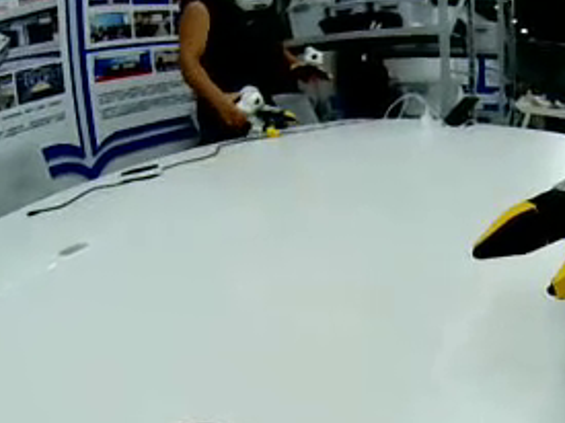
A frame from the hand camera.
Depth estimate for the spot at pixel column 438, row 257, please. Measure in cm. Roughly is fine. Say it as you would aloud.
Answer:
Thirty-four centimetres.
Which is further off, the spot at pixel column 89, row 44 or the spot at pixel column 547, row 378?
Answer:
The spot at pixel column 89, row 44.
What's the camera depth reading for the spot at pixel column 48, row 150? Measure in cm. Roughly is fine. Say it as you would aloud.
Answer:
Two hundred five centimetres.
